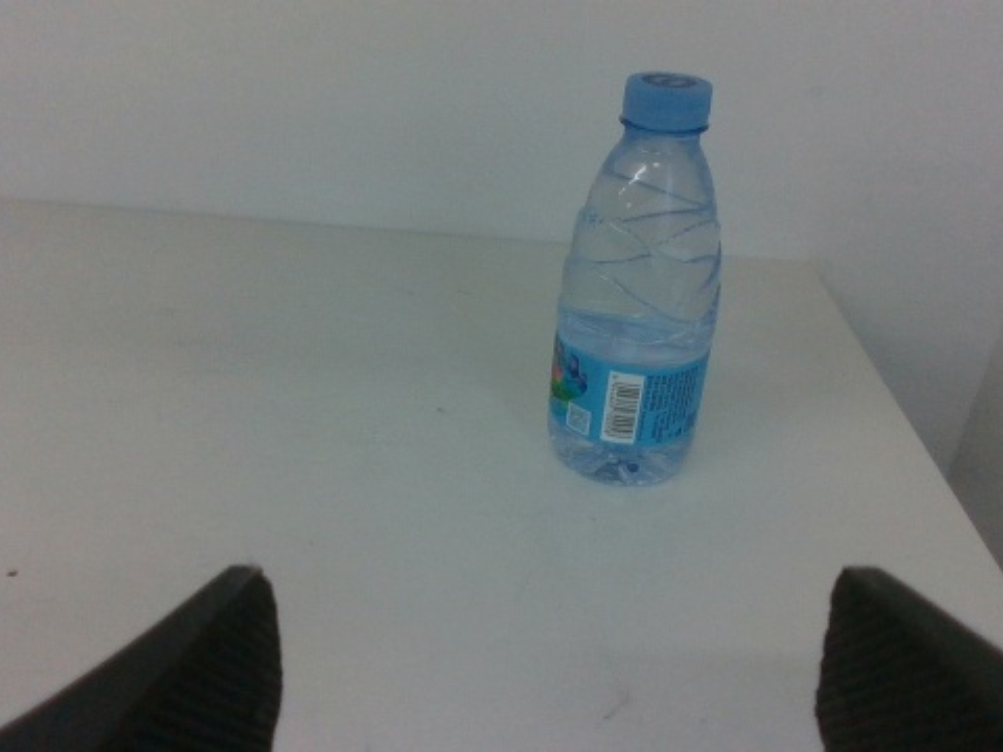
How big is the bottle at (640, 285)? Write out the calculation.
True size ≈ 17.0 cm
Edges: (612, 484), (671, 74)
Apparent size = √((671 − 612)² + (484 − 74)²) = 414 px
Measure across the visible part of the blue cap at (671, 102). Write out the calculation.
True size ≈ 3.1 cm
Edges: (626, 97), (709, 107)
Apparent size = √((709 − 626)² + (107 − 97)²) = 84 px
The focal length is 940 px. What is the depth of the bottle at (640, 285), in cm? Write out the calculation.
Depth = focal length × true size / apparent size = 940 × 17.0 / 414 = 38.6 cm
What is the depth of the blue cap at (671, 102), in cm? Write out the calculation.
Depth = focal length × true size / apparent size = 940 × 3.1 / 84 = 34.7 cm
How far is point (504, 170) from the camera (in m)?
0.623
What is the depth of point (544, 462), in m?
0.425
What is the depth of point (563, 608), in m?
0.349
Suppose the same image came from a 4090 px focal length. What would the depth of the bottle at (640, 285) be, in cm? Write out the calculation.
Depth = focal length × true size / apparent size = 4090 × 17.0 / 414 = 167.9 cm
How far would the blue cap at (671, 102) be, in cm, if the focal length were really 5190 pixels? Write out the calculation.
Depth = focal length × true size / apparent size = 5190 × 3.1 / 84 = 191.5 cm
